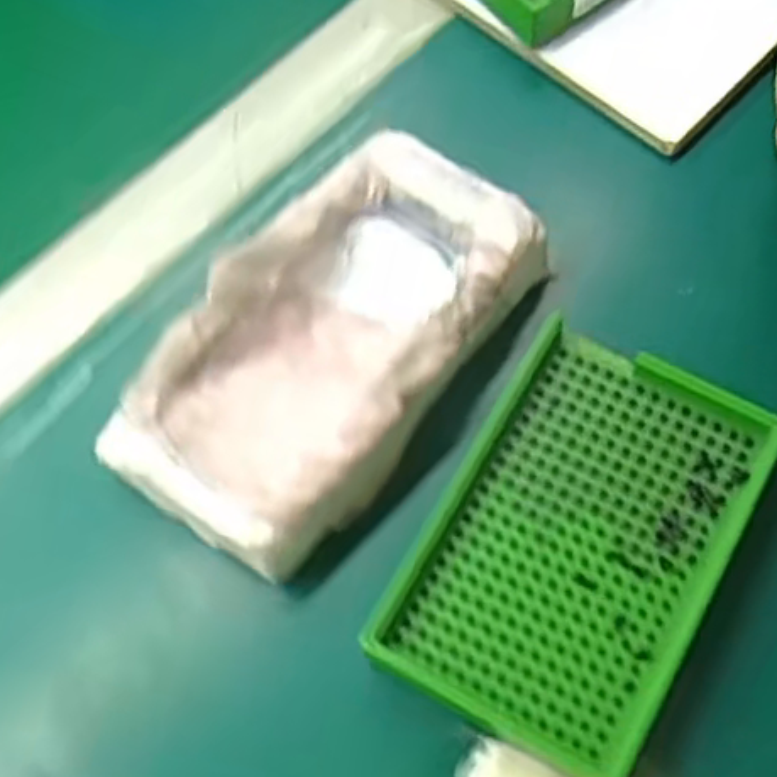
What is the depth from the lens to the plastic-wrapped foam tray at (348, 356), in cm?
37.6
